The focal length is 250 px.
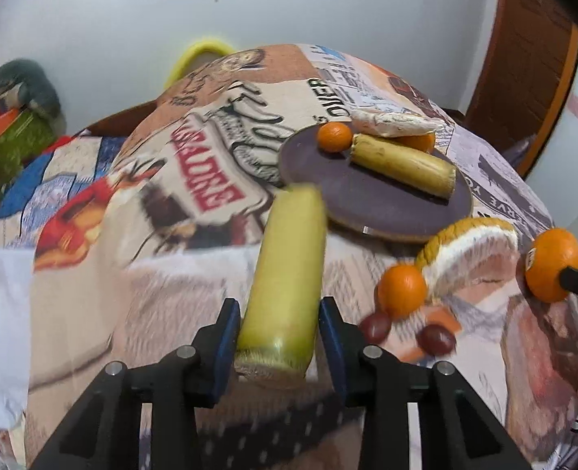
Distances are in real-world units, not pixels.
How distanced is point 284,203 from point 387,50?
67.70 inches

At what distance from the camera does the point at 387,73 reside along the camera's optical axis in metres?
0.50

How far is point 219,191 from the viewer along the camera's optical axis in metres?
0.20

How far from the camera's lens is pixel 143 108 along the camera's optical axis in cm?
59.1

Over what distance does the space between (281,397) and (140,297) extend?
10.2 centimetres

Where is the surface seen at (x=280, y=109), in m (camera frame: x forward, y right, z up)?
(0.325, -0.011, 0.179)

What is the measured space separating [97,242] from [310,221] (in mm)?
185

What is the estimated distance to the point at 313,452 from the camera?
0.283 feet

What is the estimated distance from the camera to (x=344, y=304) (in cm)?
14.7

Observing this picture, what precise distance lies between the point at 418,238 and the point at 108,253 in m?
0.23

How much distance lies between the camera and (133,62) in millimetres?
850

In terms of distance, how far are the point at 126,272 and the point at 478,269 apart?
251 mm

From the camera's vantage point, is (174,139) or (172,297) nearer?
(172,297)

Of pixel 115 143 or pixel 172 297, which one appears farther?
pixel 115 143

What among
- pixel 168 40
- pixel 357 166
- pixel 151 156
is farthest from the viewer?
pixel 168 40

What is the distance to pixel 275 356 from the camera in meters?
0.09

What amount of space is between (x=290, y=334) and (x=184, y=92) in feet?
1.66

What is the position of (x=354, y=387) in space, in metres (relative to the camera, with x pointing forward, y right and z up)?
(0.063, 0.020, -0.045)

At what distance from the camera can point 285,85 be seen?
363 mm

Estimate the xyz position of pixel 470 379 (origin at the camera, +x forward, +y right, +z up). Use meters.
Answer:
(0.108, 0.118, -0.091)

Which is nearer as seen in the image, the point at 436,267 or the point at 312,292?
the point at 312,292

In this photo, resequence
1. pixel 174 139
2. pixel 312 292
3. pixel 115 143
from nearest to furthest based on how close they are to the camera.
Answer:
pixel 312 292
pixel 174 139
pixel 115 143

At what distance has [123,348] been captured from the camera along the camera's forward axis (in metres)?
0.11
